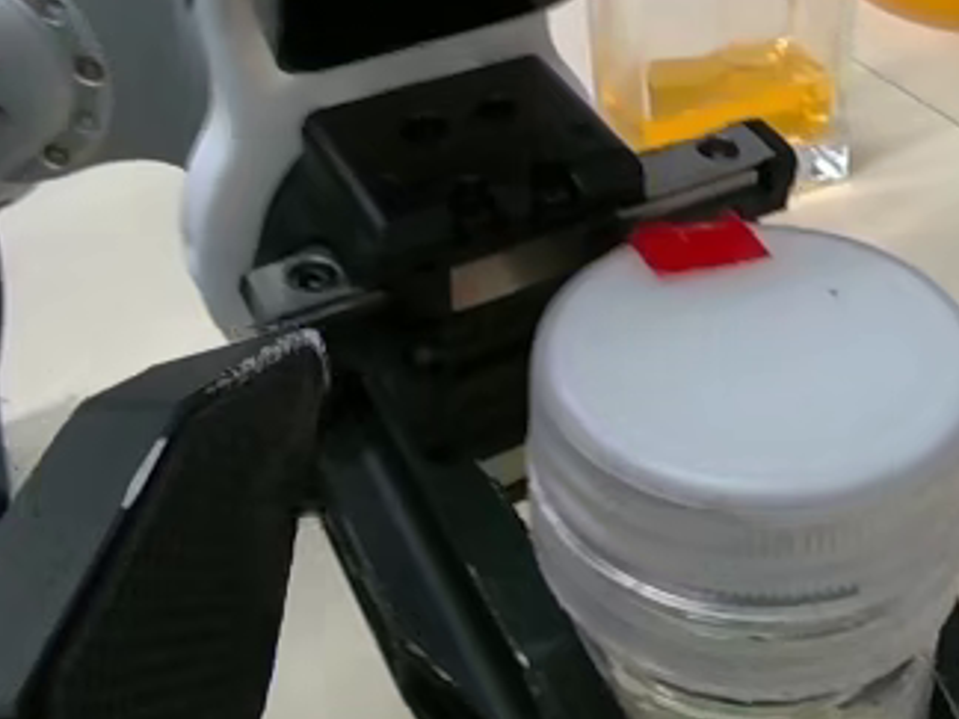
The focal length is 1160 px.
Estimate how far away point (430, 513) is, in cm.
12.1
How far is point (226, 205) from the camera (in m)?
0.150
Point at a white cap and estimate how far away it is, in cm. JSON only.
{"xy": [759, 430], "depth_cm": 8.9}
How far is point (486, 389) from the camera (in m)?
0.137
